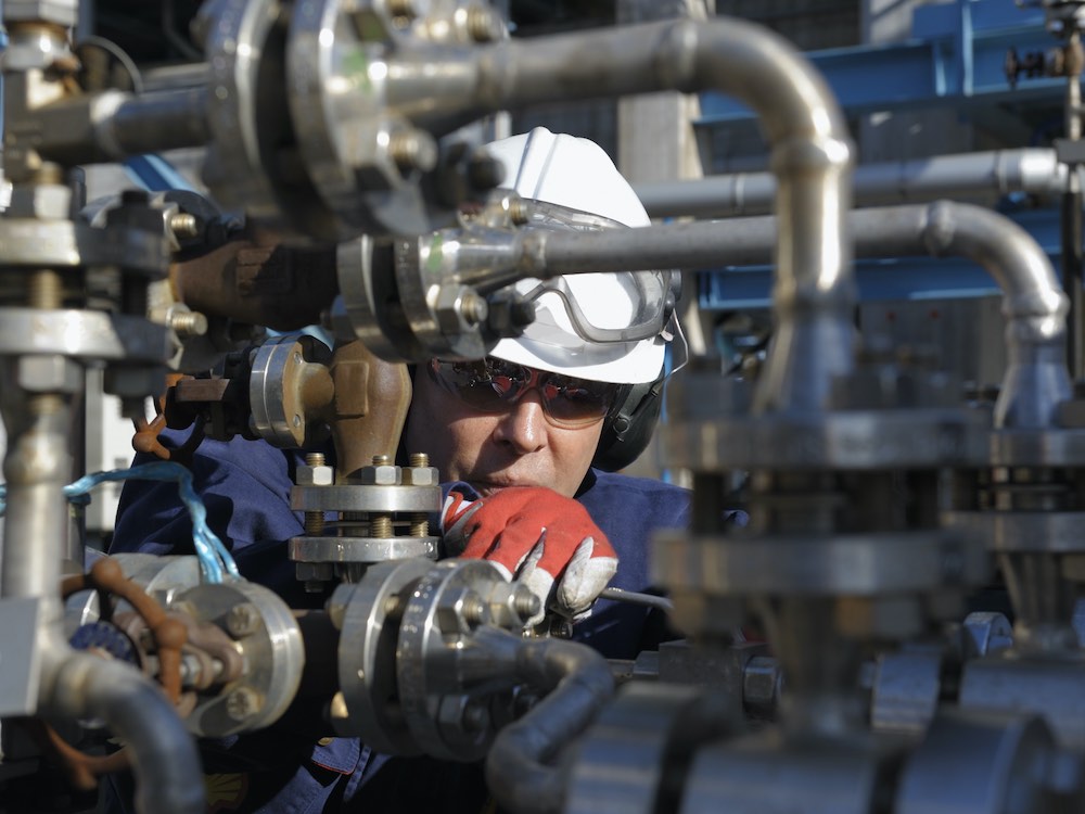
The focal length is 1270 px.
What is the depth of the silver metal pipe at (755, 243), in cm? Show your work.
Edges: (551, 239), (1052, 412)
Physical size ~ 33.5 cm
Size in the image = sqrt((1052 - 551)**2 + (412 - 239)**2) = 530 px
Depth = focal length * physical size / size in the image = 1270 * 33.5 / 530 = 80.3 cm
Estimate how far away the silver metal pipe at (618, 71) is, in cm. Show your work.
Edges: (479, 48), (832, 396)
Physical size ~ 22.2 cm
Size in the image = sqrt((832 - 479)**2 + (396 - 48)**2) = 496 px
Depth = focal length * physical size / size in the image = 1270 * 22.2 / 496 = 56.8 cm
